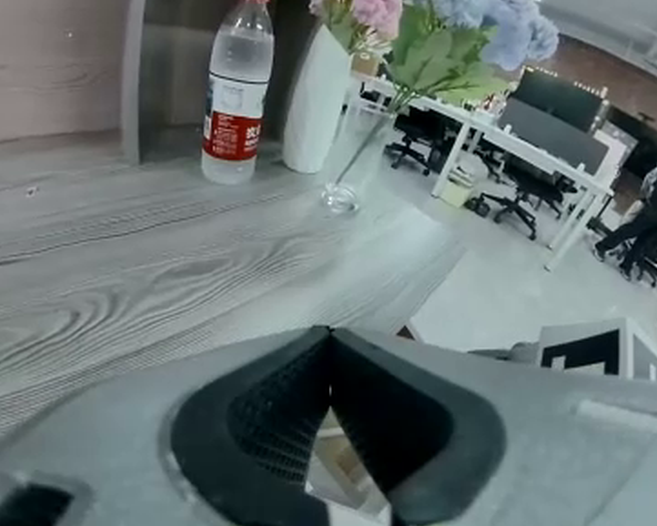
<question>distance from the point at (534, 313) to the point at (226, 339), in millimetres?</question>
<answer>Around 1855 mm.</answer>
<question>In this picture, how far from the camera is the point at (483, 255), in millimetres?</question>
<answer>Roughly 1810 mm.</answer>
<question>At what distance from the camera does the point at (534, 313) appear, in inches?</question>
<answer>I'd estimate 58.0 in.</answer>
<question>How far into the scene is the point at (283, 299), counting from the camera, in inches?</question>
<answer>It's roughly 8.6 in from the lens.</answer>
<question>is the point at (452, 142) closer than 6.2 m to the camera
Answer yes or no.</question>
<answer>Yes.</answer>
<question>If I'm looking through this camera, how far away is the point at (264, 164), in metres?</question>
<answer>0.371 m from the camera.</answer>
